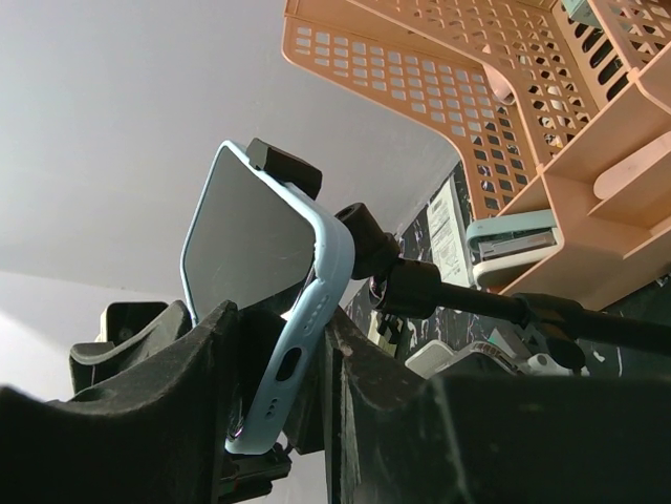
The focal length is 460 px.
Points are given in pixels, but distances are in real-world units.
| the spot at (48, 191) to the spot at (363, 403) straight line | 84.5 centimetres |
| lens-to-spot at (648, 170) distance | 28.3 centimetres |
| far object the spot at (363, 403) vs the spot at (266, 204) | the spot at (266, 204) |
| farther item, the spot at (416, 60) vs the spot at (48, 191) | the spot at (48, 191) |
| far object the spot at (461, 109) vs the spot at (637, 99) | the spot at (461, 109) |
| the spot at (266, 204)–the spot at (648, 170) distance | 24.9 centimetres |
